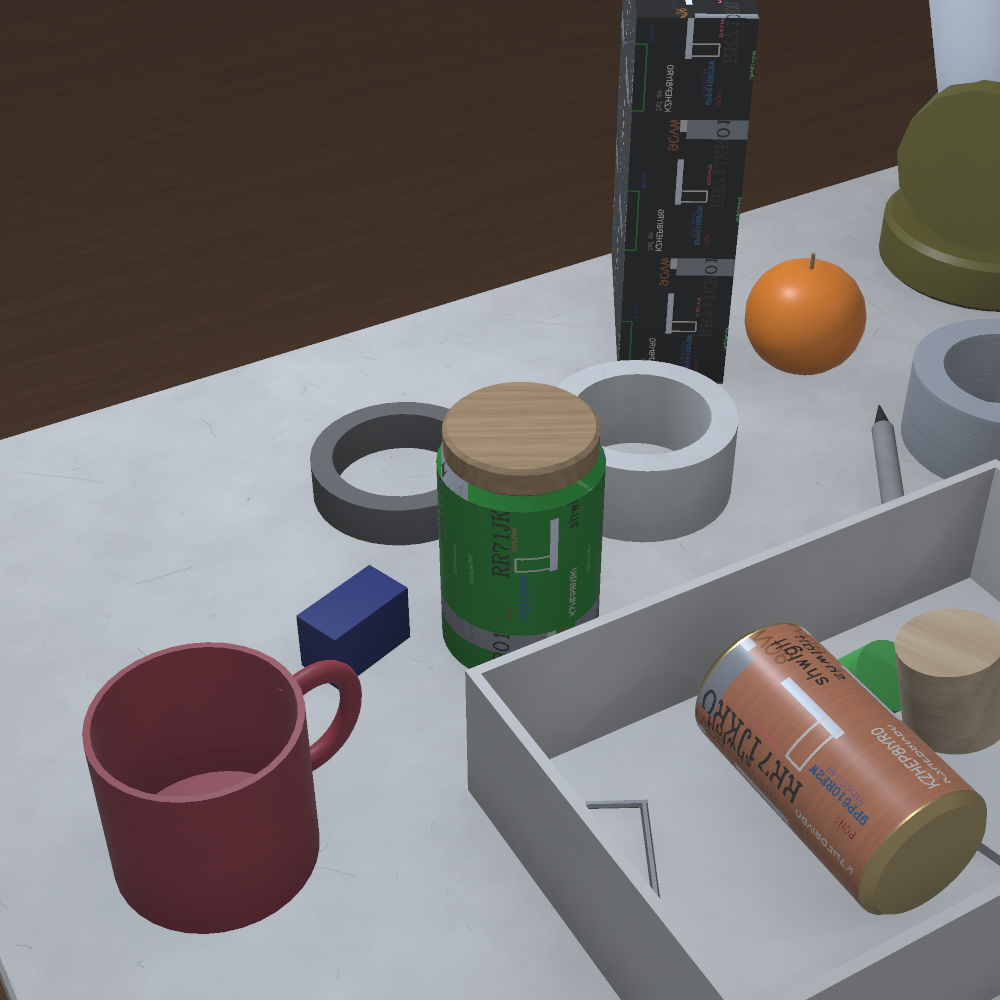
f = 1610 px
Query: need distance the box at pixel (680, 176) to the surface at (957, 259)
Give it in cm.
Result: 23.8 centimeters
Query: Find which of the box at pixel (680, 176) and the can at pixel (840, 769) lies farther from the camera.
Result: My answer is the box.
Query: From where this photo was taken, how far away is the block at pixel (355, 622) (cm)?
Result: 76.6 centimeters.
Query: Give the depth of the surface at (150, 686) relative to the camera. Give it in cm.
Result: I'd estimate 68.5 centimeters.
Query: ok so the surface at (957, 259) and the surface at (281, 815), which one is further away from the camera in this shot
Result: My answer is the surface at (957, 259).
